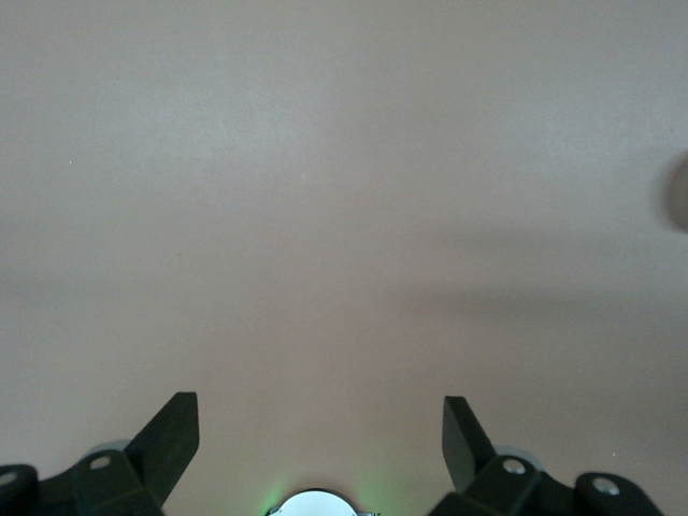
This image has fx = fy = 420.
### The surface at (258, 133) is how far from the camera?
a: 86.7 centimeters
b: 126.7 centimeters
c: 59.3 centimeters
c

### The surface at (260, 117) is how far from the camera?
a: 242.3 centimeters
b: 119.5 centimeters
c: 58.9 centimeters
c

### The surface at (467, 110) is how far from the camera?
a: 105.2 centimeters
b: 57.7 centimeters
b

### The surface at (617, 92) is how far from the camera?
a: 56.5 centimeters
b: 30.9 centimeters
a

